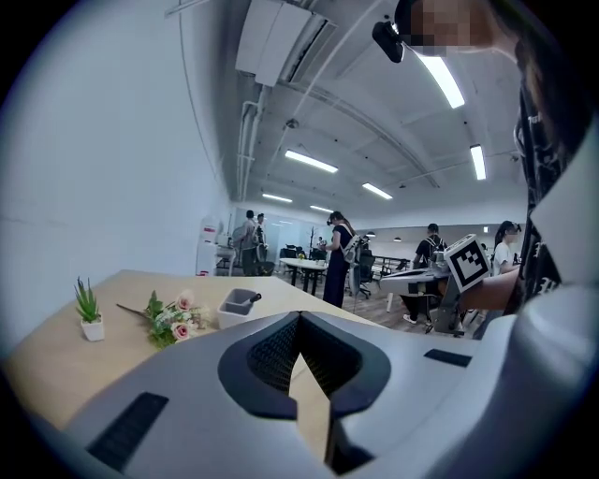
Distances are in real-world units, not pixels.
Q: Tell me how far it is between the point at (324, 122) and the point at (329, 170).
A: 109.3 cm
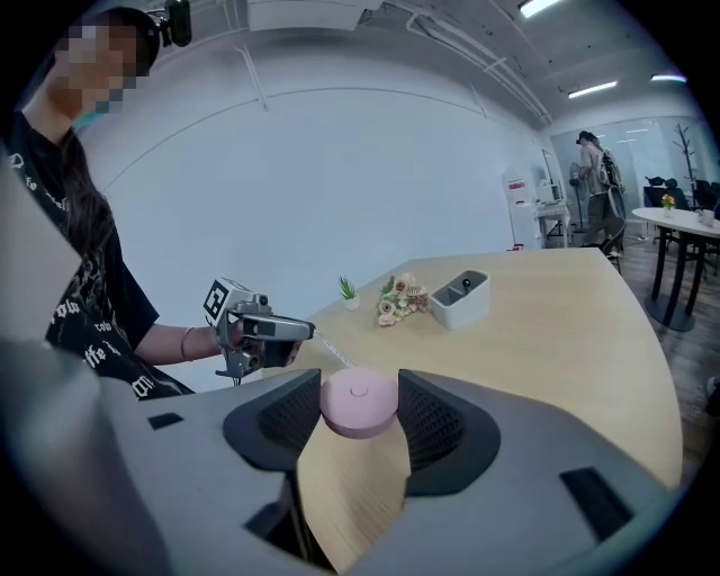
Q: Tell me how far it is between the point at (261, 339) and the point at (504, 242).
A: 241.0 cm
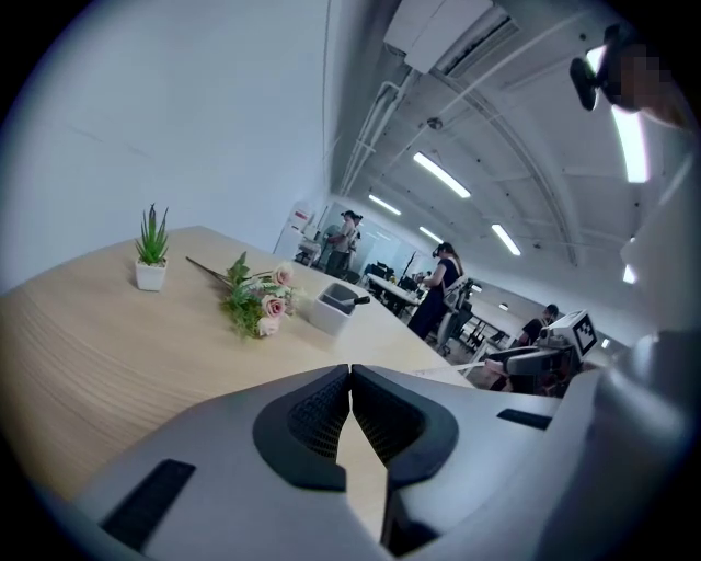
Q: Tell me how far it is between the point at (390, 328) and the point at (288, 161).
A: 167.6 cm
